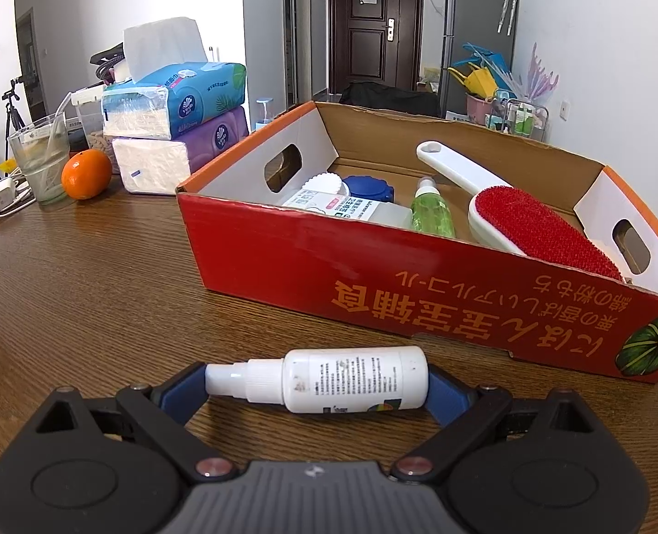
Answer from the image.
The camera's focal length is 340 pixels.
<question>Pick the nearer of the red lint brush @ [538, 225] and the green bottle @ [430, 206].</question>
<answer>red lint brush</answer>
<question>Pick the nearer of the point at [82, 108] and the point at [468, 362].</question>
<answer>point at [468, 362]</answer>
<question>Pick the nearer of the point at [76, 88] and the white spray bottle @ [341, 381].</question>
<answer>white spray bottle @ [341, 381]</answer>
<question>Pick the nearer of the point at [315, 93] and the red cardboard box @ [364, 271].</question>
<answer>red cardboard box @ [364, 271]</answer>
<question>Pick the nearer of the point at [93, 30] and the point at [352, 14].</question>
<answer>point at [93, 30]</answer>
<question>Measure the green bottle @ [430, 206] to the red cardboard box @ [364, 271], straight line. Use millimetres. Leave out the unit.</question>
<answer>111</answer>
<question>I need the actual distance from the white spray bottle @ [341, 381] to the red lint brush @ [538, 225], not the on-screen one. Use millimetres. Leave out the unit.</question>
<answer>161</answer>
<question>How far away from the viewer does the point at [370, 74] sit in millimetres? Leave out the unit.</question>
<answer>3974</answer>
